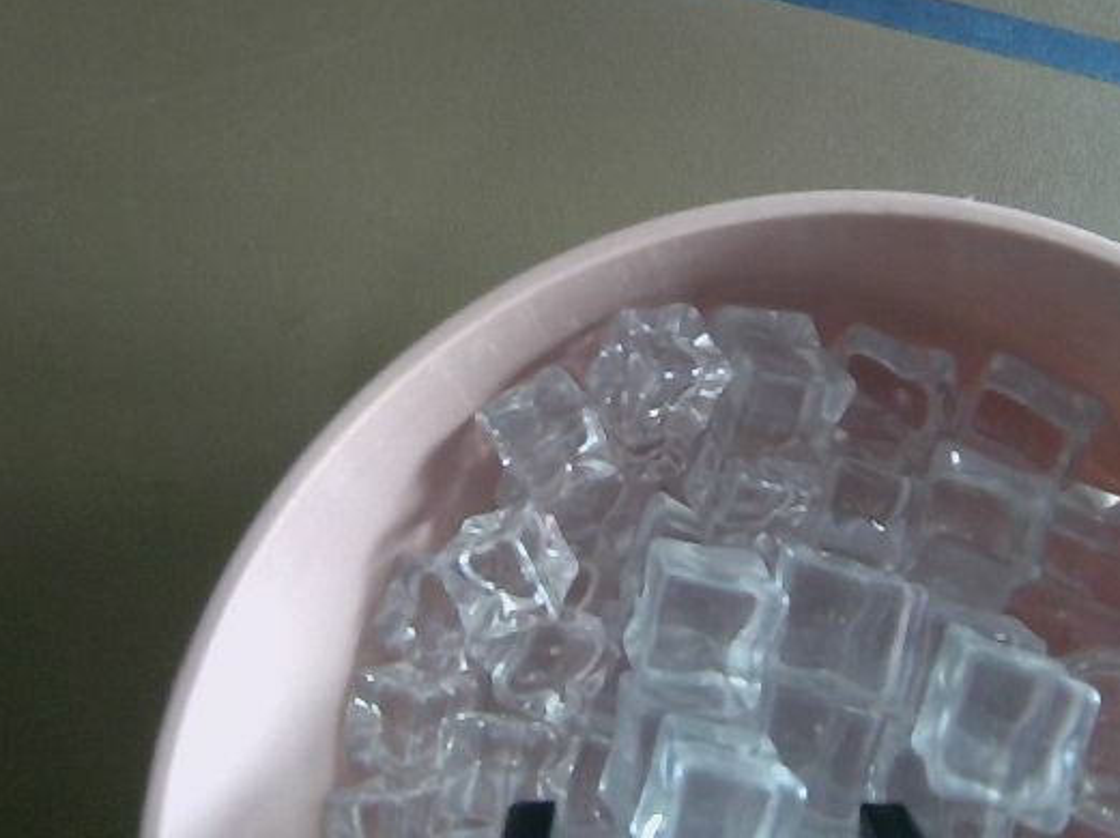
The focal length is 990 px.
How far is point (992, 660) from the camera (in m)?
0.172
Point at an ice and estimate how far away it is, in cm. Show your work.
Position in the image: (1002, 725)
Endpoints: (922, 700), (1082, 756)
Apparent size = sqrt((1082 - 922)^2 + (756 - 700)^2) = 170 px
Real size ≈ 2.8 cm
Depth = focal length * real size / apparent size = 990 * 2.8 / 170 = 16.3 cm
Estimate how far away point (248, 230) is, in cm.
24.0
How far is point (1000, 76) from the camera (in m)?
0.244
